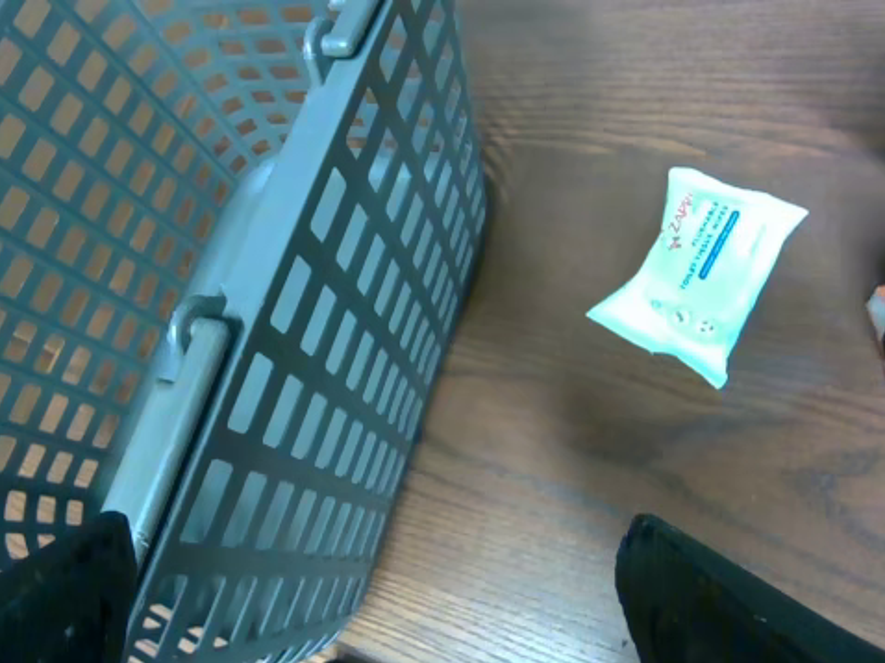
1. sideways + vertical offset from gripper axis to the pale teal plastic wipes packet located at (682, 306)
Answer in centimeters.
It's 19.0 cm right and 7.3 cm down.
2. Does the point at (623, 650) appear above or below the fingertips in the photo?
The point at (623, 650) appears below the fingertips in the photo.
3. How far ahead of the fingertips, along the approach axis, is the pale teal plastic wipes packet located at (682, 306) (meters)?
Approximately 0.264 m.
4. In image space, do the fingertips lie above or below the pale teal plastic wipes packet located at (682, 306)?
The fingertips appear below the pale teal plastic wipes packet located at (682, 306) in the picture.
